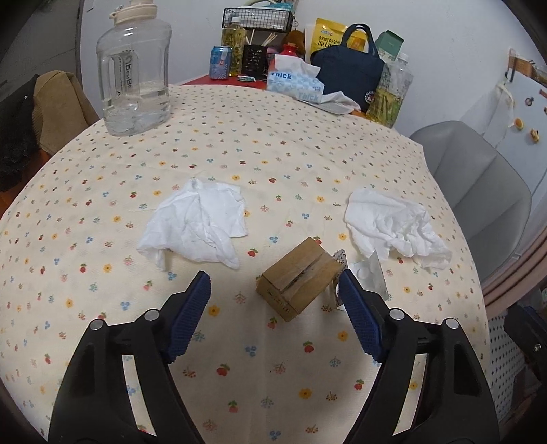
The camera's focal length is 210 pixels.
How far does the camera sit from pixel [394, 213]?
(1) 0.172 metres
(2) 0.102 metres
(1) 0.172 metres
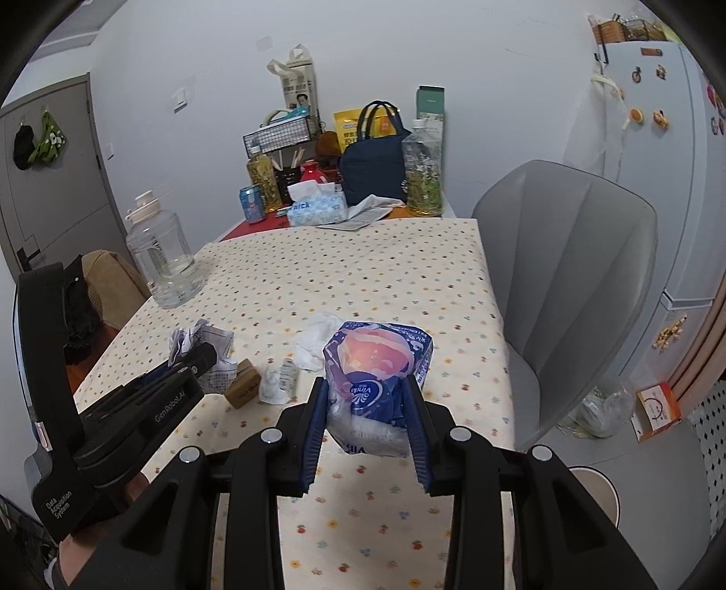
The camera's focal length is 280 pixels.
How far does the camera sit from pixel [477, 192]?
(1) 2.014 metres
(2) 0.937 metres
(2) 0.937 metres
